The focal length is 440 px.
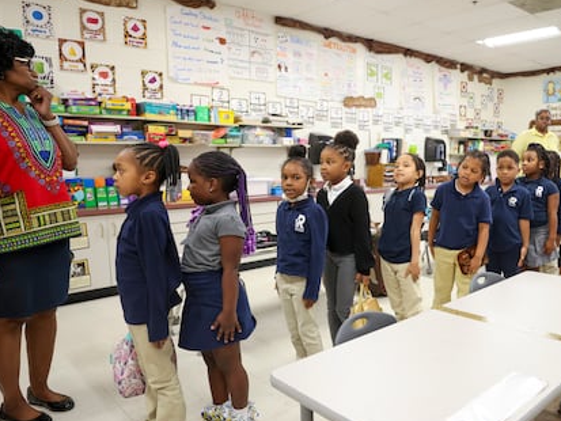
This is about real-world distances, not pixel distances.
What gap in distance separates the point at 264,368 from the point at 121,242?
4.51 feet

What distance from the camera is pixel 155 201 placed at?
1.68 metres

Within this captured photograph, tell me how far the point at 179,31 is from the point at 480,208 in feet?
11.5

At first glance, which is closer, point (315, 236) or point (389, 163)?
point (315, 236)

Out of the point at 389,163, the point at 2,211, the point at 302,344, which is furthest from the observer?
the point at 389,163

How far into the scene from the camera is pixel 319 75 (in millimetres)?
5782

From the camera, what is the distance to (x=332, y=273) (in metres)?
2.41

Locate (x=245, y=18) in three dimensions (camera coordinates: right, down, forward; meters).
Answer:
(-0.40, -2.19, 5.02)

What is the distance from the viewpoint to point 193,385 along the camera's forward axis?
8.01ft

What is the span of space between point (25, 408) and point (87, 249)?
2.04 m

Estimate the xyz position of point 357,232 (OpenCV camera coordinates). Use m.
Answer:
(0.41, 0.12, 2.28)

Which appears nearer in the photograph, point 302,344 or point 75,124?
point 302,344

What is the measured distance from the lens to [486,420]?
92 cm

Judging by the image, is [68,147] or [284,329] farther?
[284,329]

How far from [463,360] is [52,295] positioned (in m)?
1.76

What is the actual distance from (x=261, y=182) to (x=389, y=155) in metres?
2.27

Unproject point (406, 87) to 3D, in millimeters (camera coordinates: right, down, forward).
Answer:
(2016, -1955, 6910)

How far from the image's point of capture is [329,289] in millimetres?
2460

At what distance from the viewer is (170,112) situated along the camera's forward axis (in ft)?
14.3

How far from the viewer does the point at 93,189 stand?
3997mm

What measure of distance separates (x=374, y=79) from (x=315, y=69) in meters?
1.17

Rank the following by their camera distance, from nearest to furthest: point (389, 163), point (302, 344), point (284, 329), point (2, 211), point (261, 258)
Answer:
point (2, 211), point (302, 344), point (284, 329), point (261, 258), point (389, 163)

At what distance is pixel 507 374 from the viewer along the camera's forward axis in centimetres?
113
